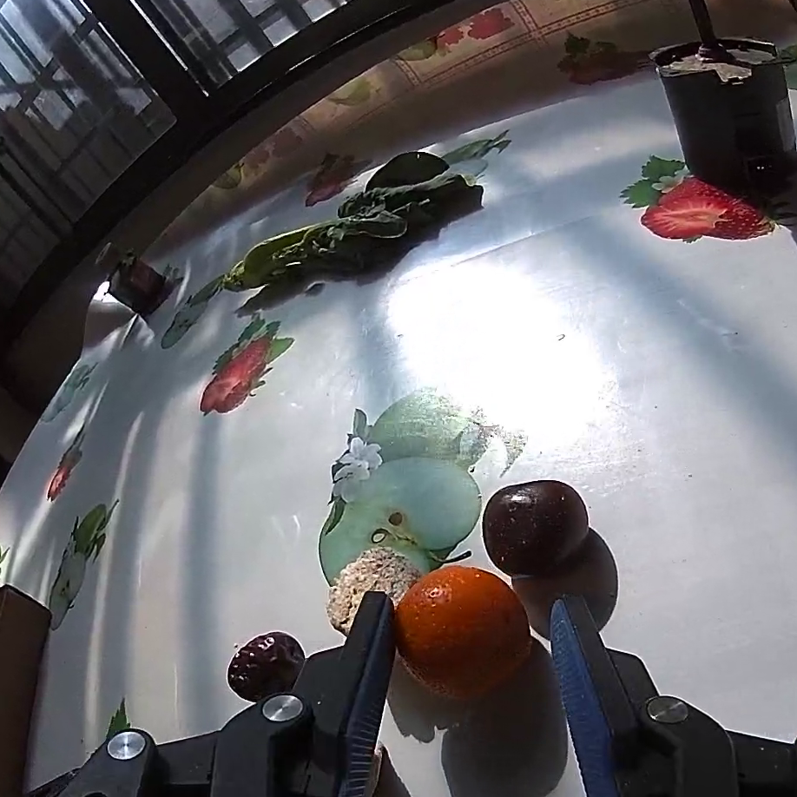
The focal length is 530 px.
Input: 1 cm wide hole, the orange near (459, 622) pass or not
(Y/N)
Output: N.
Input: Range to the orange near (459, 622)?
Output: About 11.1 cm.
